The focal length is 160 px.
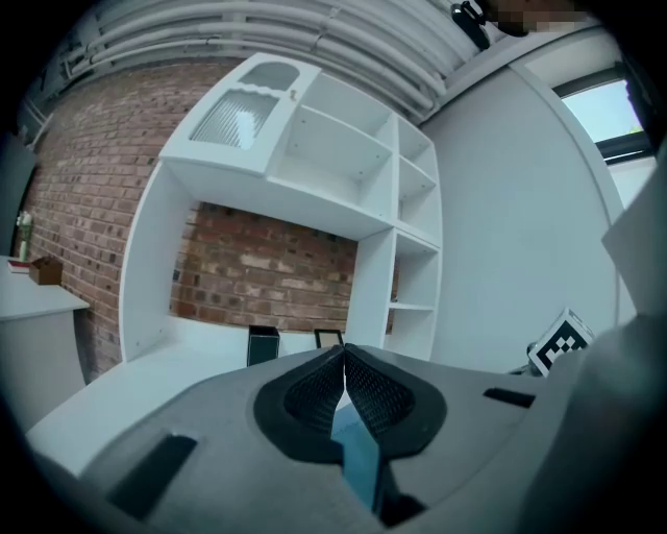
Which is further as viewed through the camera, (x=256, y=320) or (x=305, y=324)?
(x=305, y=324)

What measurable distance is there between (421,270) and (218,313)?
0.849 m

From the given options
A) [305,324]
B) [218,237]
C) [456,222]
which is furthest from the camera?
[456,222]

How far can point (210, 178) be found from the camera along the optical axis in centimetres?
31.5

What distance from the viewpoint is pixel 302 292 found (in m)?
0.644

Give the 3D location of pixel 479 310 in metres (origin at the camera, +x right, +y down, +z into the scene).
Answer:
(0.730, 0.225, 0.632)

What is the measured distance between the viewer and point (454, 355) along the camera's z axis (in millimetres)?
686

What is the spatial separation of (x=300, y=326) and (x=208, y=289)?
1.291 ft

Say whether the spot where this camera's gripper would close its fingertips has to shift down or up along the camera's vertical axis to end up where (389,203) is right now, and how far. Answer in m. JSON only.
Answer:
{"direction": "up", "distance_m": 0.265}

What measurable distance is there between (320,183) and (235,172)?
0.402 meters

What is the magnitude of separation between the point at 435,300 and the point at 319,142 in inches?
30.16

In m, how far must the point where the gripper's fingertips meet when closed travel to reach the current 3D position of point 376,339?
0.395

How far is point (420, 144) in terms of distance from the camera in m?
0.685

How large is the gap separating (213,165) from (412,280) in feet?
2.648

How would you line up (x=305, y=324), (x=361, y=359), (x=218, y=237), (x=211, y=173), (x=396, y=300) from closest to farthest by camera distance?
(x=361, y=359) < (x=211, y=173) < (x=218, y=237) < (x=305, y=324) < (x=396, y=300)

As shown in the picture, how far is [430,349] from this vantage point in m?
0.540

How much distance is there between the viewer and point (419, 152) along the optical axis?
2.410 ft

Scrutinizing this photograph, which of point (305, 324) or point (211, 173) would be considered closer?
point (211, 173)

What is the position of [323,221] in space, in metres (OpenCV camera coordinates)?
(-0.050, -0.157, 0.536)

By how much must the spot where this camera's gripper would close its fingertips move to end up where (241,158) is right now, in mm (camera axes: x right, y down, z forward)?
(-228, -301, 174)

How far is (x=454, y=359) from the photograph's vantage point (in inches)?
26.72

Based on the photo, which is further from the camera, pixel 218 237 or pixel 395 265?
pixel 395 265

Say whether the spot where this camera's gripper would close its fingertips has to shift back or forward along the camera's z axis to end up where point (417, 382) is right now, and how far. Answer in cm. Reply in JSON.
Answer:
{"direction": "back", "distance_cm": 5.4}

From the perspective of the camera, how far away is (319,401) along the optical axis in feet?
0.240

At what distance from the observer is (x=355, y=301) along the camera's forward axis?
23.76 inches

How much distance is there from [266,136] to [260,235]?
0.367 metres

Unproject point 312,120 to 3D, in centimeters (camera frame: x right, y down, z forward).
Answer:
(-8.7, -49.6, 41.7)
